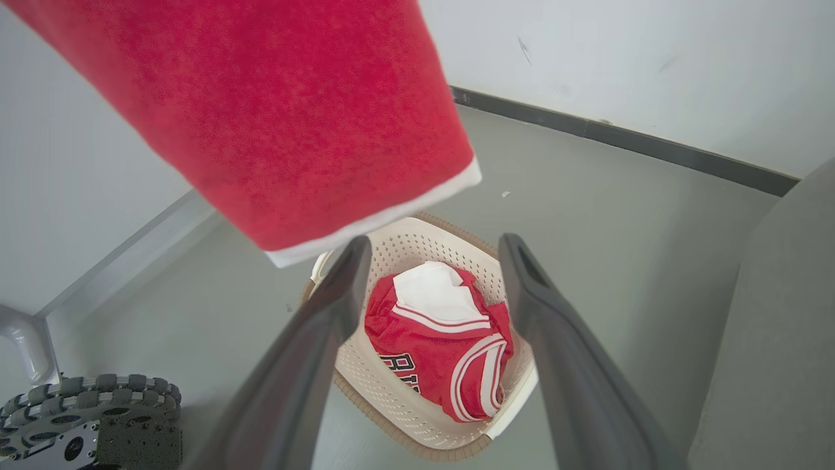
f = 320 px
Query: Toward the basket located at (421, 239), how far does the clothing located at (439, 333) need to go in each camera direction: left/right, up/down, forward/back?
1) left 2.5 centimeters, up 13.7 centimeters and forward 4.8 centimeters
2) right 2.5 centimeters, down 13.7 centimeters and forward 4.8 centimeters
3) left 2.5 centimeters, down 13.7 centimeters and forward 4.8 centimeters
4) right 2.5 centimeters, up 13.7 centimeters and forward 4.8 centimeters
Result: 1
Query: Is the clothing too wide to grasp if the fingers open to 50 centimeters?
1) Yes
2) No
Result: 2
